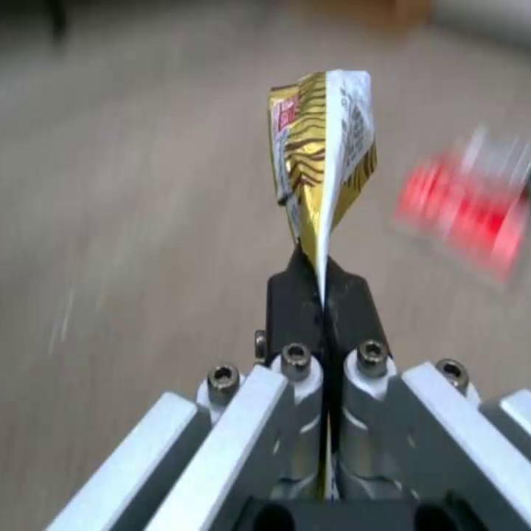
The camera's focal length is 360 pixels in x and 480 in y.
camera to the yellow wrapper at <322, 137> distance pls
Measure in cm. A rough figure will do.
13cm
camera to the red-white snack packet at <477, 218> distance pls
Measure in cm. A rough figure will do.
49cm
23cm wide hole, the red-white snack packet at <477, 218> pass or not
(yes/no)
yes
